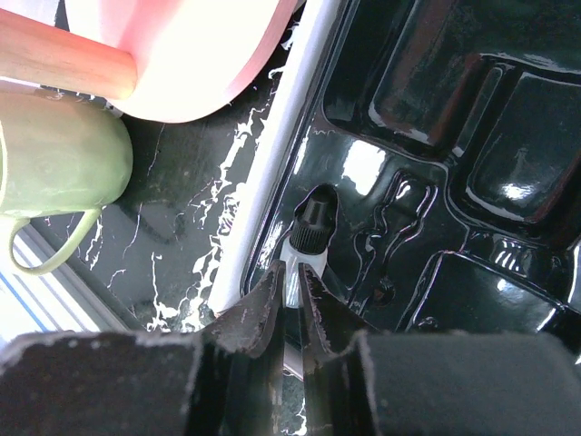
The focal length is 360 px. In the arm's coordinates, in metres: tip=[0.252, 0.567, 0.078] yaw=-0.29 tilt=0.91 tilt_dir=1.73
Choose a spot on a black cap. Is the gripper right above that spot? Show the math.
Black cap: pixel (309, 238)
Where the gripper would land: (289, 268)
Gap right in the picture ≈ 0.008 m
Gap up in the picture ≈ 0.013 m
Picture right, in the arm's axes = (cos(yaw), sin(yaw)) = (cos(-0.29), sin(-0.29)) = (0.958, -0.286)
Picture up, in the arm's axes = (-sin(yaw), cos(yaw)) = (0.286, 0.958)
Move = gap right * picture right + gap up * picture up = 0.008 * (0.958, -0.286) + 0.013 * (0.286, 0.958) = (0.011, 0.010) m
New position = tip + move = (0.252, 0.567) + (0.011, 0.010) = (0.263, 0.577) m
Length of the move = sqrt(0.011^2 + 0.010^2) = 0.015 m
Lined up (within 0.02 m)? 0.015 < 0.02, so yes
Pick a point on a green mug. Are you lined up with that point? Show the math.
Green mug: pixel (54, 173)
Where the gripper would land: (289, 268)
Gap right in the picture ≈ -0.167 m
Gap up in the picture ≈ 0.046 m
Picture right, in the arm's axes = (cos(yaw), sin(yaw)) = (cos(-0.29), sin(-0.29)) = (0.958, -0.286)
Picture up, in the arm's axes = (-sin(yaw), cos(yaw)) = (0.286, 0.958)
Move = gap right * picture right + gap up * picture up = -0.167 * (0.958, -0.286) + 0.046 * (0.286, 0.958) = (-0.147, 0.092) m
New position = tip + move = (0.252, 0.567) + (-0.147, 0.092) = (0.105, 0.659) m
Length of the move = sqrt((-0.147)^2 + 0.092^2) = 0.173 m
Lined up (within 0.02 m)? 0.173 >= 0.02, so no
